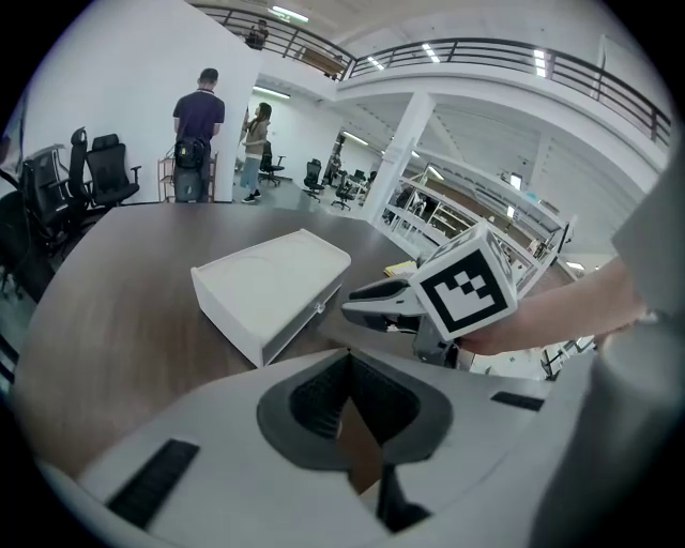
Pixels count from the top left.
Operator: please estimate depth for the point at (316, 174)
Robot: 416.5 cm
Operator: Let me know the depth of the point at (226, 223).
Robot: 40.8 cm
Operator: What depth would a depth sensor at the camera report for the point at (270, 150)?
Robot: 315.9 cm
Operator: What is the distance between the camera and the point at (364, 321)?
Robot: 20.1 cm
Operator: What depth does the camera see the point at (224, 359) at?
Robot: 16.9 cm
Operator: How much more distant than the point at (343, 246) is the point at (335, 209)?
Robot: 388.6 cm
